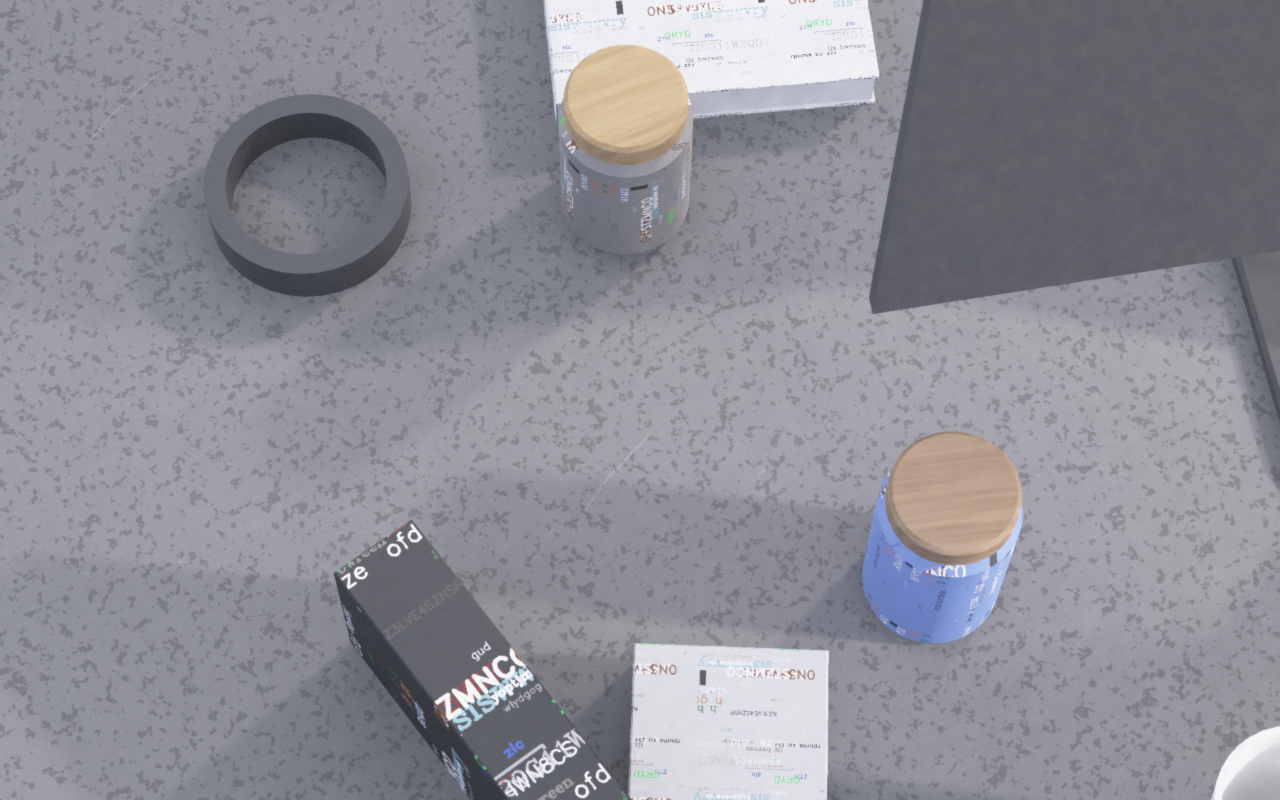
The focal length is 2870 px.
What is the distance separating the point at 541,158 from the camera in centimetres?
138.7

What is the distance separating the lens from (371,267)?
135.2 centimetres

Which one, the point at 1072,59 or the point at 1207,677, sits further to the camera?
the point at 1207,677

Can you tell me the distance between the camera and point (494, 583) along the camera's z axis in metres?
1.295

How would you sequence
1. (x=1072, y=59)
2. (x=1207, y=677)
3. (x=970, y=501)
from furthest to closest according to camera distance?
(x=1207, y=677) > (x=970, y=501) > (x=1072, y=59)

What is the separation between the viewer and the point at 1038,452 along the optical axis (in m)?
1.325

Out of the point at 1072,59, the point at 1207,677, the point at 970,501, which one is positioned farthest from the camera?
the point at 1207,677

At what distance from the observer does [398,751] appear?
1.262 m

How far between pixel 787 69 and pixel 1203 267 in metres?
0.220

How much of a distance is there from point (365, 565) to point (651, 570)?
0.503 feet

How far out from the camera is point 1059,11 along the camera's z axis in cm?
101.8

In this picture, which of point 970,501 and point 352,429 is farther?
point 352,429

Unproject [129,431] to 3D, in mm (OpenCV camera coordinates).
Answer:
(-236, 15, 1325)

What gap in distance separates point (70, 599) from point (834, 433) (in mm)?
356

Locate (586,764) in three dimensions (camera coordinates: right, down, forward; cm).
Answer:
(-2.2, 14.9, 116.9)

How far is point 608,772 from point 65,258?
39.1 cm

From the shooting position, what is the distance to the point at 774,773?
1232 millimetres

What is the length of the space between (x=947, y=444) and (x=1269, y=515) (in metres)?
0.193

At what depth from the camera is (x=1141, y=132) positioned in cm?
111.3

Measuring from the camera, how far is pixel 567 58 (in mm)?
1381

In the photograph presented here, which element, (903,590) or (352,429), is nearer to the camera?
(903,590)

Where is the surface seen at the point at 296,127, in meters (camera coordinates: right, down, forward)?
(-0.165, -0.131, 1.379)

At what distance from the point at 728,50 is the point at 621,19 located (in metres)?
0.054
